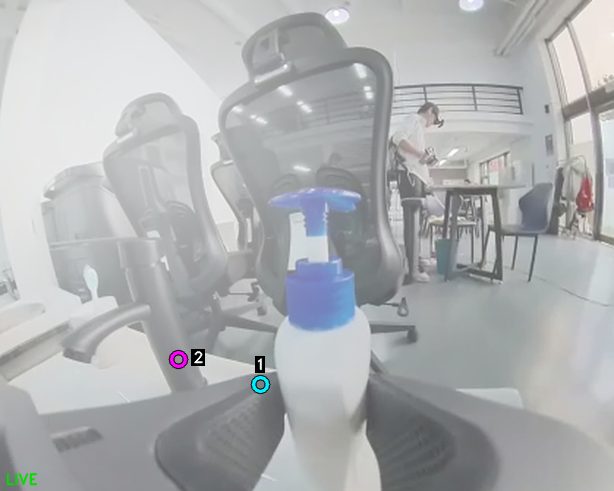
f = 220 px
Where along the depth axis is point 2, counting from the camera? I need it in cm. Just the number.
19.5
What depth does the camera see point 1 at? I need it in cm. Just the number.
8.8
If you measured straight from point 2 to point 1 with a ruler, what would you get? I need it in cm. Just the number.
16.5
